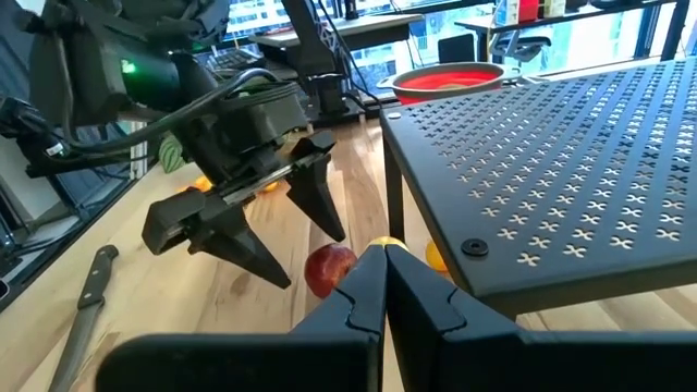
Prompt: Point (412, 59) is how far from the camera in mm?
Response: about 3267 mm

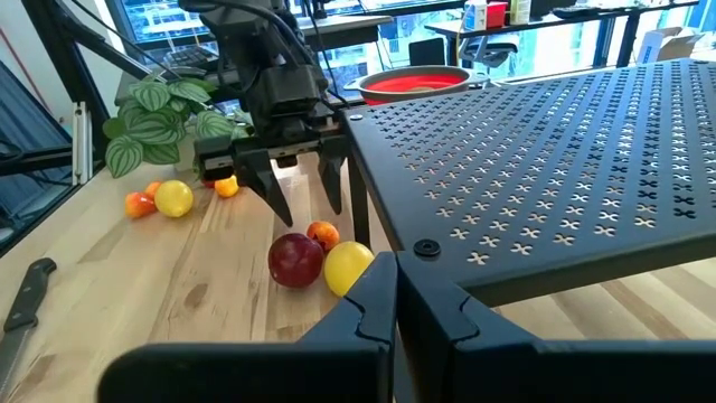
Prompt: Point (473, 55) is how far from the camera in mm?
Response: about 3407 mm

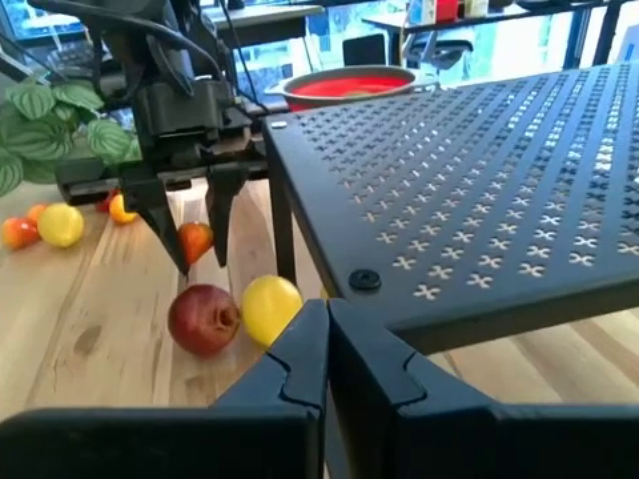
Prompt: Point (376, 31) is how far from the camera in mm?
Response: about 3374 mm

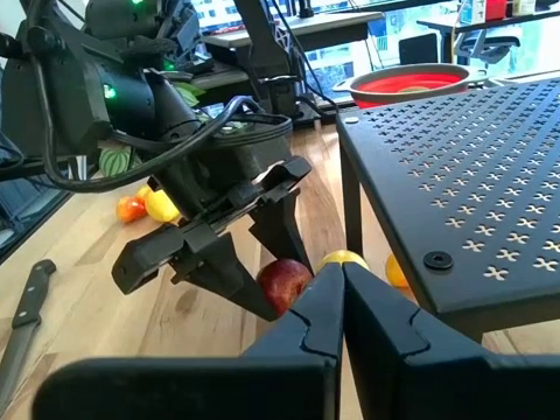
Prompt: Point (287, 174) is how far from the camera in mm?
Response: about 324 mm

